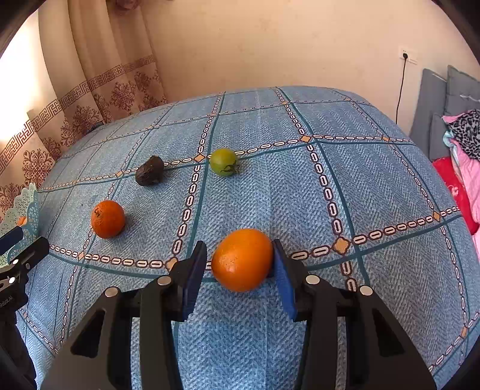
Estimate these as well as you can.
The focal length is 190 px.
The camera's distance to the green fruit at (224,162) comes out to seventeen centimetres.
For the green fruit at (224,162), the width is three centimetres.
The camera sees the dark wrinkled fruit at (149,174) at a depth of eighteen centimetres.
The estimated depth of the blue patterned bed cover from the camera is fourteen centimetres.
